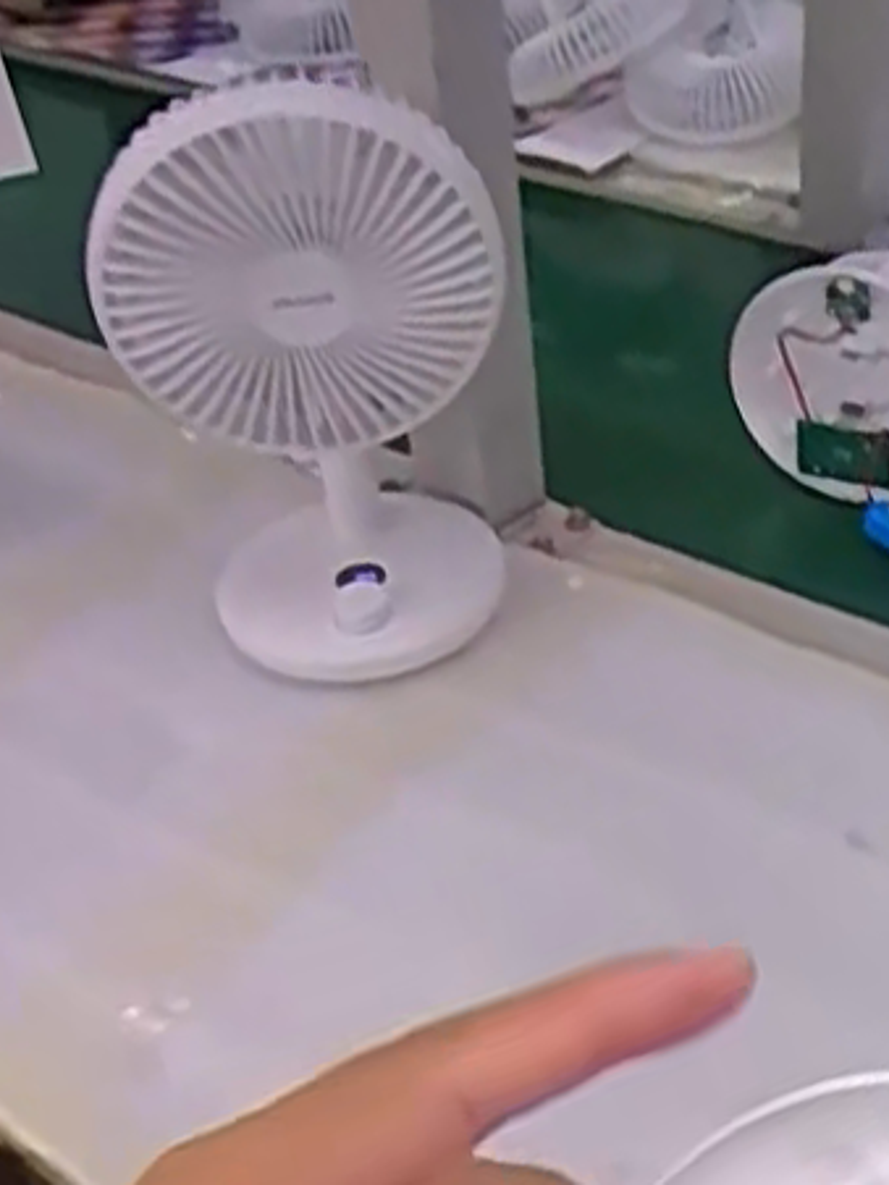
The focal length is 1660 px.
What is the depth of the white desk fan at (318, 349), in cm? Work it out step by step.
Endpoints: (295, 80), (299, 681)
Actual size: about 21.3 cm
Size in pixels = sqrt((299 - 295)^2 + (681 - 80)^2) = 601 px
Depth = focal length * actual size / size in pixels = 1660 * 21.3 / 601 = 58.8 cm
